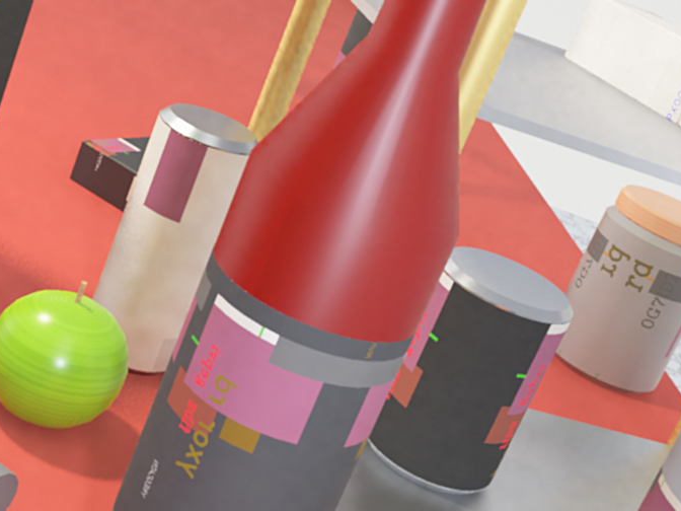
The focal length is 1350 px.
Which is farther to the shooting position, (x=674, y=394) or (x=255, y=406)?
(x=674, y=394)

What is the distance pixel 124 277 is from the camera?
2.197ft

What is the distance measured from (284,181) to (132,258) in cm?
25.6

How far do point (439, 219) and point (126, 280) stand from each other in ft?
0.901

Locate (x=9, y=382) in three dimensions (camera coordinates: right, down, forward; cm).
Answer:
(-14.4, 5.5, 58.0)

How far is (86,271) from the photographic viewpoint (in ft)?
2.572

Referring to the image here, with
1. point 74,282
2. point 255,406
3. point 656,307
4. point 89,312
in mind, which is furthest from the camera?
point 656,307

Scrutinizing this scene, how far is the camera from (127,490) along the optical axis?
1.570 feet

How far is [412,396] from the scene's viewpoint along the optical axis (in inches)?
26.75

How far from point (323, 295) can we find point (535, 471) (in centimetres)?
36.8

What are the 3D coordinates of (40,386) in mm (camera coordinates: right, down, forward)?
(-130, 57, 577)

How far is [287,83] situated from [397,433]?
0.192m

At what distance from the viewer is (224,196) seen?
658 mm

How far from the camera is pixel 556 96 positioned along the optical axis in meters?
0.582

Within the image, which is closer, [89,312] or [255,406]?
[255,406]

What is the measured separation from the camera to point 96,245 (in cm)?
82.5

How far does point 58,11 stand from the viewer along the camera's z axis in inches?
52.59
